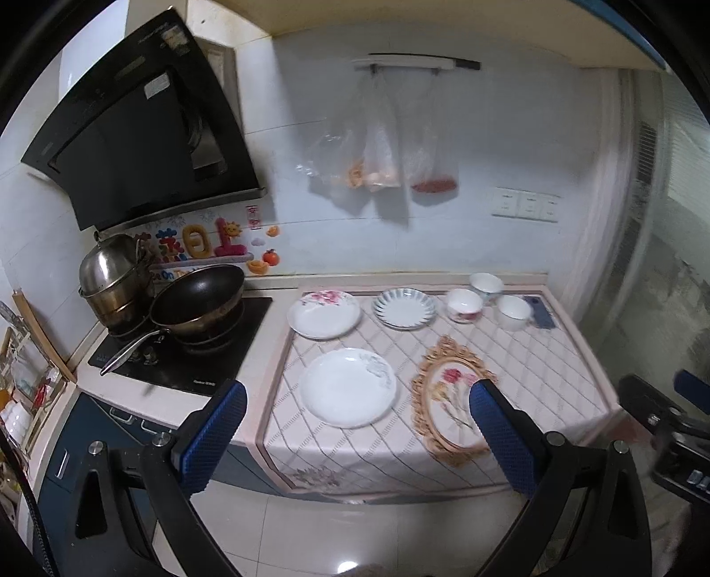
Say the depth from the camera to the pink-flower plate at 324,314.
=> About 0.795m.
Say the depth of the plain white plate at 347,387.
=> About 0.579m.
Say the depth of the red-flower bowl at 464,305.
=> About 0.716m.
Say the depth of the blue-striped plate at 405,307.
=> About 0.794m.
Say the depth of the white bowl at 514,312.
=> About 0.669m.
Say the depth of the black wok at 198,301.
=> About 0.760m.
